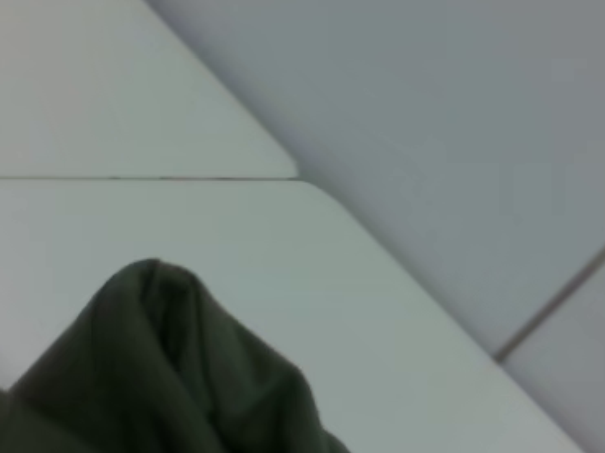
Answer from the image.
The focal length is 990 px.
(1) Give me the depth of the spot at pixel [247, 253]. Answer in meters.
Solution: around 0.564m
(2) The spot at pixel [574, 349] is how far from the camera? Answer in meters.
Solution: around 0.654m
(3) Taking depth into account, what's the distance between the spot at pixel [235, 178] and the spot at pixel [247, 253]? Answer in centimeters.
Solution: around 8.8cm
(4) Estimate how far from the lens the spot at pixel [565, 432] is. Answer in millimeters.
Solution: around 656mm
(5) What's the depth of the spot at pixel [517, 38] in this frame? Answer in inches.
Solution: around 25.9in
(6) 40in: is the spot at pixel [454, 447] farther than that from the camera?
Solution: no
